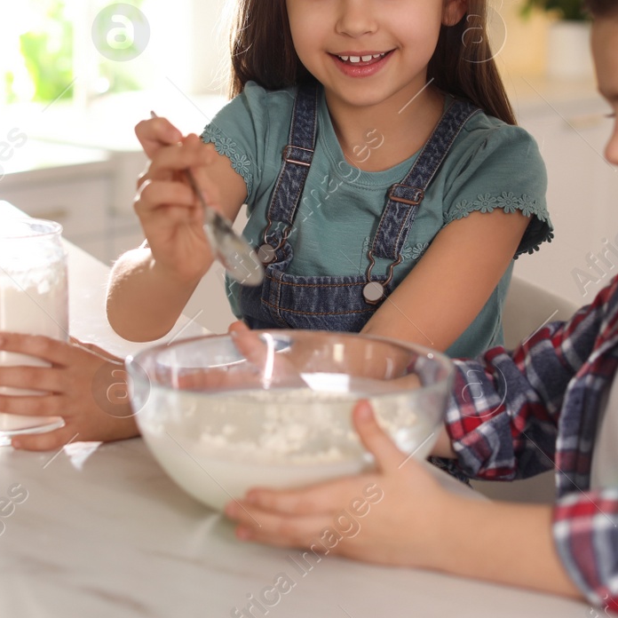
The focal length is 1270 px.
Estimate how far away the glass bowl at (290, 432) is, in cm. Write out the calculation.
Endpoints: (144, 440), (453, 368)
True size ≈ 20.2 cm
Size in the image = sqrt((453 - 144)^2 + (440 - 368)^2) = 317 px
Distance from the camera = focal length * true size / size in the image = 1270 * 20.2 / 317 = 80.9 cm
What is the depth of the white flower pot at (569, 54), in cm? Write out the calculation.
Endpoints: (569, 21), (569, 80)
True size ≈ 19.7 cm
Size in the image = 80 - 21 = 59 px
Distance from the camera = focal length * true size / size in the image = 1270 * 19.7 / 59 = 424.1 cm
